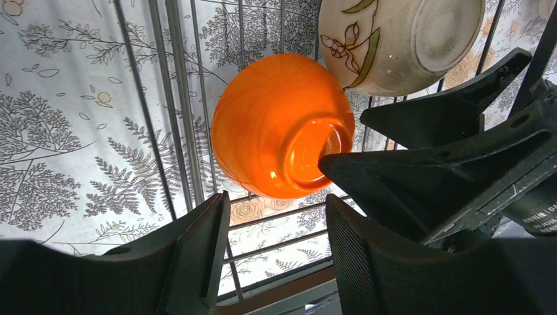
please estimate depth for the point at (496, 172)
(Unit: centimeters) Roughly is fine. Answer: 12 centimeters
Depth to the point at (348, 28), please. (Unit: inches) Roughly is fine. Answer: 7 inches
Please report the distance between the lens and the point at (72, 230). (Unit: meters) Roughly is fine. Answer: 0.23 meters
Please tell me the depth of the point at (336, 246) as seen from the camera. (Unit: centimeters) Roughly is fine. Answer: 12 centimeters
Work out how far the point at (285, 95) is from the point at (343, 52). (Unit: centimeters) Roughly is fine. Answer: 6 centimeters
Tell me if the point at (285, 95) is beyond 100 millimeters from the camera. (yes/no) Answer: yes
